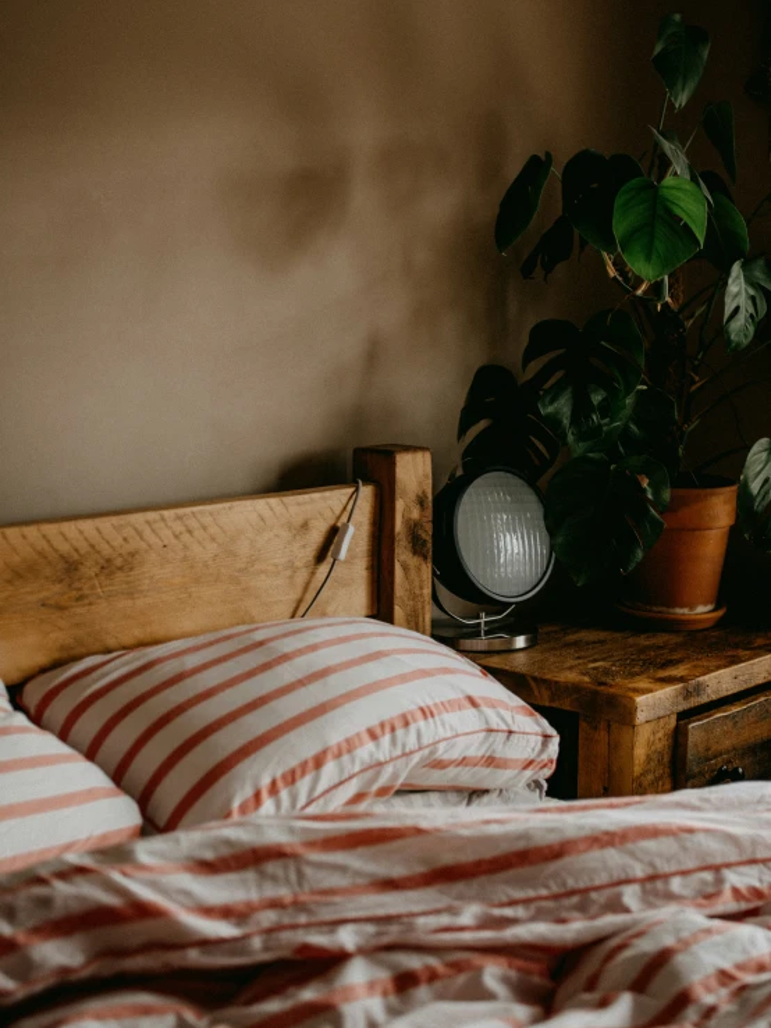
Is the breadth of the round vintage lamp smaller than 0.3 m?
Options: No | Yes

Yes

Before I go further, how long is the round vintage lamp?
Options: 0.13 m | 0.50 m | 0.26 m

0.26 m

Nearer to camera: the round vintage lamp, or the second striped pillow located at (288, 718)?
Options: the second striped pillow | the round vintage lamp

the second striped pillow

